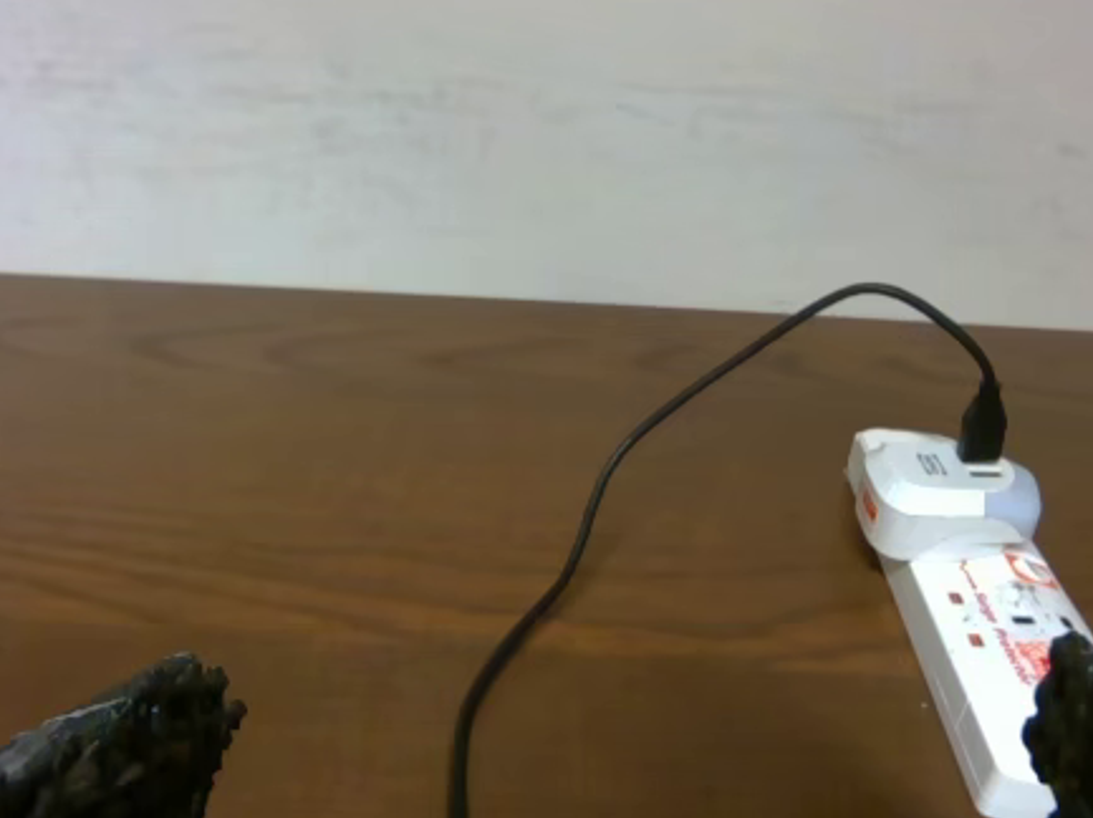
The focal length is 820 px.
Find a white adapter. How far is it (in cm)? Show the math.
Location: (950, 511)
Endpoints: (915, 644), (1060, 585)
Size in the image = sqrt((1060 - 915)^2 + (644 - 585)^2) = 157 px
True size ≈ 6.3 cm
Distance = focal length * true size / size in the image = 820 * 6.3 / 157 = 32.9 cm
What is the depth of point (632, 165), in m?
0.573
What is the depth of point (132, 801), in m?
0.077
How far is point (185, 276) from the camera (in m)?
0.623
